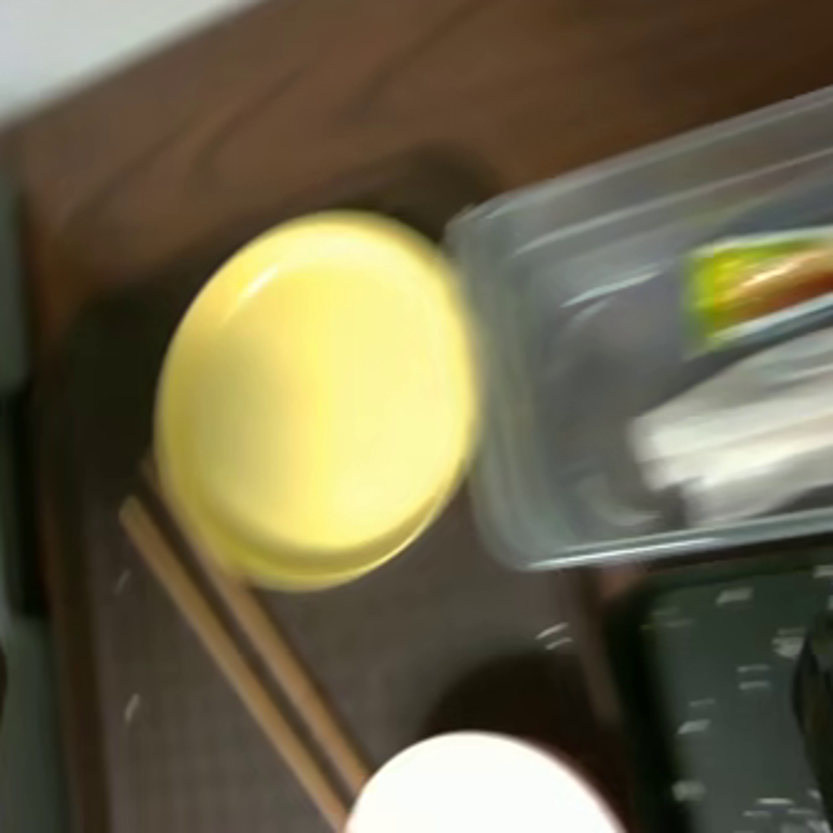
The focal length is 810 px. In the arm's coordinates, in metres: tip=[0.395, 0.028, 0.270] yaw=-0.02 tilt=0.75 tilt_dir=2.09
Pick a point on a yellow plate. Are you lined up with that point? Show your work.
Yellow plate: at (316, 415)
Where the gripper would land, going straight down: (673, 587)
Gap right in the image ~ -0.173 m
Gap up in the image ~ 0.083 m
Image right, in the arm's axes = (cos(yaw), sin(yaw)) = (cos(-0.02), sin(-0.02)) = (1.000, -0.020)
Image up, in the arm's axes = (-sin(yaw), cos(yaw)) = (0.020, 1.000)
Move = gap right * image right + gap up * image up = -0.173 * (1.000, -0.020) + 0.083 * (0.020, 1.000) = (-0.171, 0.086) m
New position = tip + move = (0.395, 0.028) + (-0.171, 0.086) = (0.224, 0.114) m
Distance to move = sqrt((-0.171)**2 + 0.086**2) = 0.191 m
Lined up (within 0.02 m)? 0.191 >= 0.02, so no
